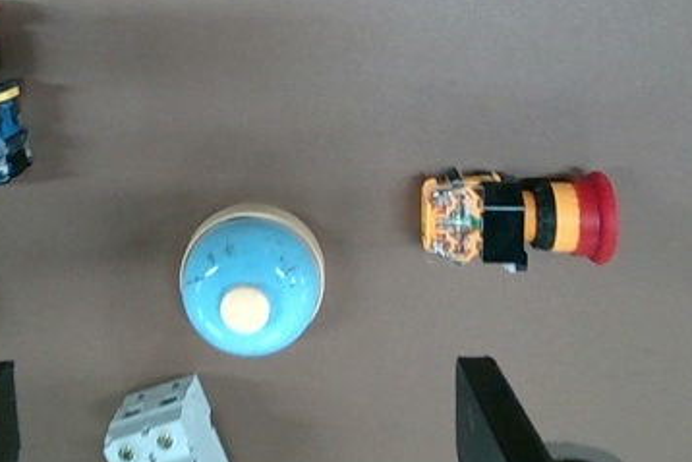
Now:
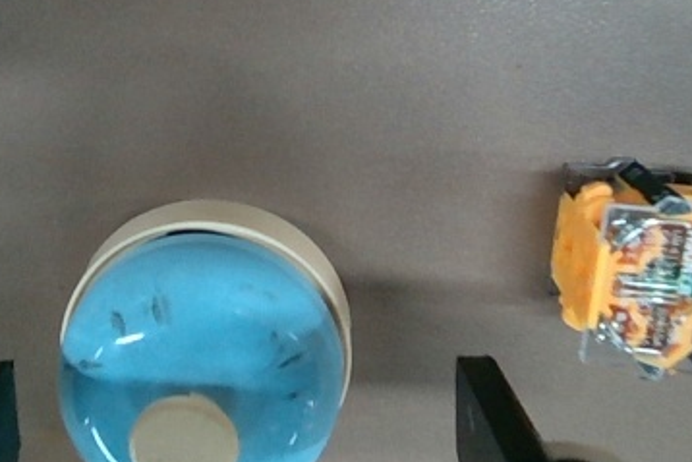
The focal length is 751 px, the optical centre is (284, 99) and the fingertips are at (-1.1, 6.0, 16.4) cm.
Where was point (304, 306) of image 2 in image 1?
[296, 246]
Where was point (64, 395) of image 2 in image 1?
[186, 295]
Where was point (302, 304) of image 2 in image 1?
[295, 246]
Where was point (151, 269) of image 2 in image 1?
[224, 234]
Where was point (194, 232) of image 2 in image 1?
[243, 218]
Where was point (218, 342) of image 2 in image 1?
[257, 263]
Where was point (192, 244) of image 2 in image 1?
[243, 223]
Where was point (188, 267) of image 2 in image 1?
[242, 232]
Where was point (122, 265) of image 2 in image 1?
[211, 234]
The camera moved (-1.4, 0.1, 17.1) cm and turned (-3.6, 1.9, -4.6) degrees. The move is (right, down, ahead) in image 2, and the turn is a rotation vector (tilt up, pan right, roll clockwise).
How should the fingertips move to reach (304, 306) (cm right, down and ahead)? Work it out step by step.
Match in image 1: (296, 246)
Lens distortion: small
With the camera's turn undone = (296, 246) rotated by (3.6, -1.9, 4.6) degrees = (261, 197)
Parallax in y = 197 - 306 = -109 px
Pixels from centre = 197 - 99 = 98 px
Depth = (focal length × move down - pixels from centre × move ahead) / parallax = (751 × 0.1 - 98 × 17.1) / (-109) = (75.1 - 1675.8) / (-109) = -1600.7 / (-109) = 14.7 cm
Right of the camera = (x - centre x) × depth / focal length = (304 - 284) × 14.7 / 751 = 0.4 cm
Down from the camera = (y - centre y) × depth / focal length = (306 - 99) × 14.7 / 751 = 4.1 cm
From the fingertips = (right, down, depth) - fingertips = (0.4, 4.1, 14.7) - (-1.1, 6.0, 16.4) = (1.5, -1.9, -1.7) cm
Would closing now pinch that exact spot? no
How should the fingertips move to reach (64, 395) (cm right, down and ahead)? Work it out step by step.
Match in image 1: (186, 295)
Lens distortion: small
With the camera's turn undone = (186, 295) rotated by (3.6, -1.9, 4.6) degrees = (149, 237)
Parallax in y = 237 - 395 = -158 px
Pixels from centre = 237 - 99 = 138 px
Depth = (focal length × move down - pixels from centre × move ahead) / parallax = (751 × 0.1 - 138 × 17.1) / (-158) = (75.1 - 2359.8) / (-158) = -2284.7 / (-158) = 14.5 cm
Right of the camera = (x - centre x) × depth / focal length = (64 - 284) × 14.5 / 751 = -4.2 cm
Down from the camera = (y - centre y) × depth / focal length = (395 - 99) × 14.5 / 751 = 5.7 cm
From the fingertips = (right, down, depth) - fingertips = (-4.2, 5.7, 14.5) - (-1.1, 6.0, 16.4) = (-3.1, -0.3, -1.9) cm
Would closing now pinch that exact spot? maybe
